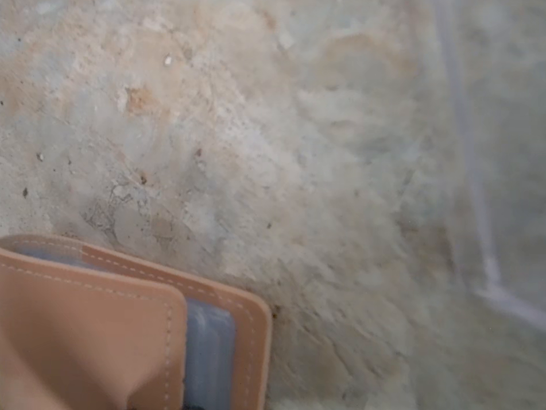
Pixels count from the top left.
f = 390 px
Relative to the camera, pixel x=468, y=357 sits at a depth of 0.08 m.
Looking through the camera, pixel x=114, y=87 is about 0.10 m away.
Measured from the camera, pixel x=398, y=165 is 0.08 m away.
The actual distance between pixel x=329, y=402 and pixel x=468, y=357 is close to 0.03 m.
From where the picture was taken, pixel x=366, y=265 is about 0.09 m away.
